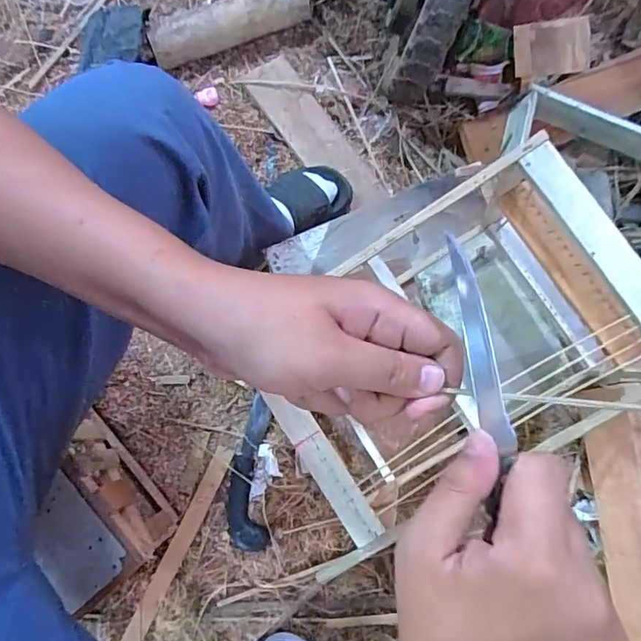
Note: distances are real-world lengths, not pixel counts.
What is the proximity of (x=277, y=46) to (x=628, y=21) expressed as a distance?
654 millimetres

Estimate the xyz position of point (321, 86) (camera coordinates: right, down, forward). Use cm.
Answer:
(0.1, -44.6, 99.3)

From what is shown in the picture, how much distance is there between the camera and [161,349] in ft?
2.771

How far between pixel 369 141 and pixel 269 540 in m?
0.734

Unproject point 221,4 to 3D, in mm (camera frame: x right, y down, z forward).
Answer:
(-183, -577, 952)

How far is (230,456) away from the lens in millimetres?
788

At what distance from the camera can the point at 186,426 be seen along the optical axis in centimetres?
80.4

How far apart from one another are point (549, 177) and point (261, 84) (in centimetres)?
72.7

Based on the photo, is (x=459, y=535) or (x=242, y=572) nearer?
(x=459, y=535)

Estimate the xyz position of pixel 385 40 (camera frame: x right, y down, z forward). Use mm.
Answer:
(126, -546, 1025)

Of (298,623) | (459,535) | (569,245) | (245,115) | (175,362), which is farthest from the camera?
(245,115)

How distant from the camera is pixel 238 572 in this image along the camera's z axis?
29.17 inches

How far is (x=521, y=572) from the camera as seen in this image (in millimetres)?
206

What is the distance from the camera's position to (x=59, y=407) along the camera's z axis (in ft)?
1.447

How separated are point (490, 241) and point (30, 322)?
0.526m

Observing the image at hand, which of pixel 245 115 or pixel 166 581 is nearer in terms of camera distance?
pixel 166 581

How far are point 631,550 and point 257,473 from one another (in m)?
0.541

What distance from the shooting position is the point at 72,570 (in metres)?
0.501

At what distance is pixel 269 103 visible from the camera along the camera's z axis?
0.985 meters

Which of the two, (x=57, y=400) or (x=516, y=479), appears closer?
(x=516, y=479)

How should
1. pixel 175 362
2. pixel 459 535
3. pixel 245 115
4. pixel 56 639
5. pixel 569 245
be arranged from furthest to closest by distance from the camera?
pixel 245 115 > pixel 175 362 > pixel 569 245 > pixel 56 639 > pixel 459 535

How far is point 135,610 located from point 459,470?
694 millimetres

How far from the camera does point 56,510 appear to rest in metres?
0.516
